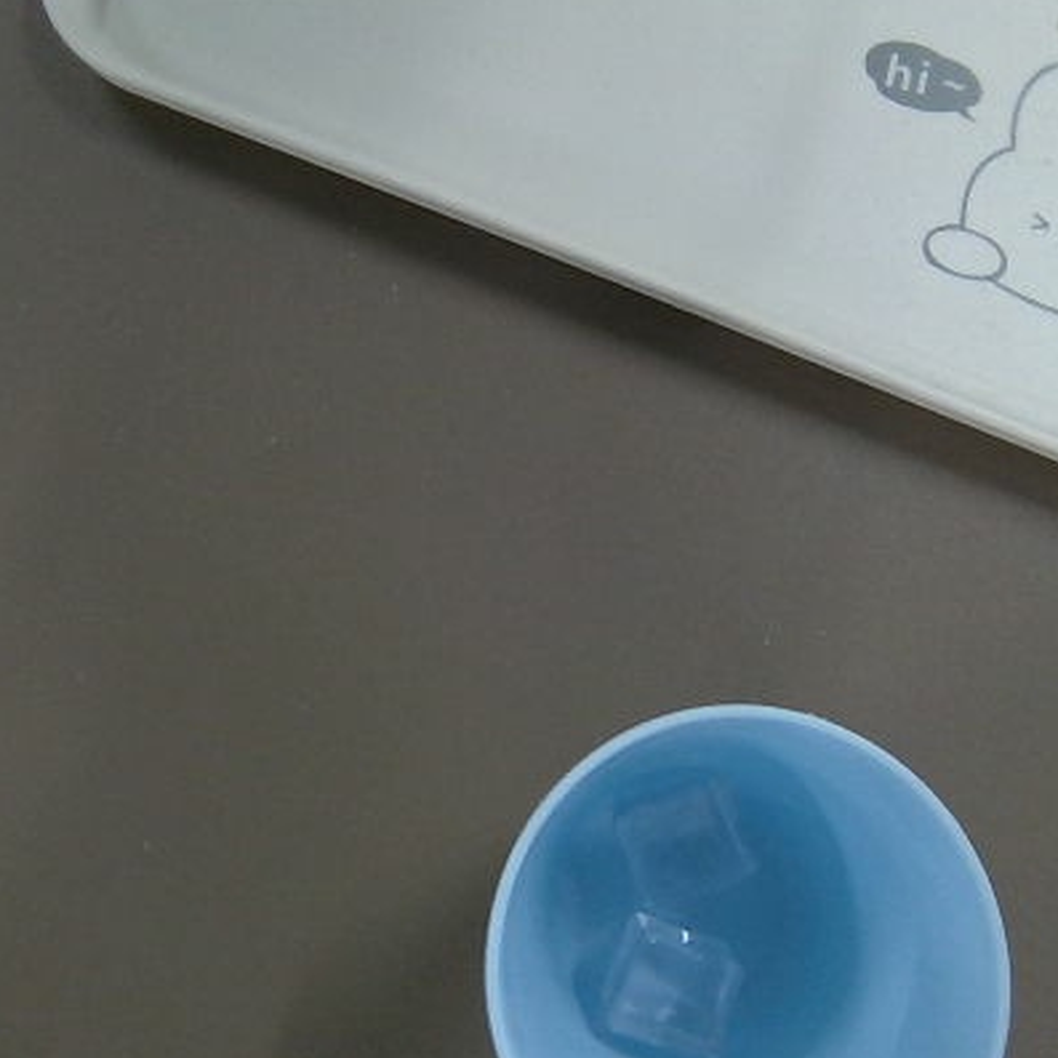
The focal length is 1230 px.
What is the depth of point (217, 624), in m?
0.272
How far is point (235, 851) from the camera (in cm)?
26.3
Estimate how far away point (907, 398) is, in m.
0.273
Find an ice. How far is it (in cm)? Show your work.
Location: (672, 979)
Endpoints: (611, 968), (729, 1011)
Span in pixels = sqrt((729 - 611)^2 + (1011 - 968)^2) = 126 px
Real span: about 2.5 cm
Depth = focal length * real span / span in pixels = 1230 * 2.5 / 126 = 24.4 cm
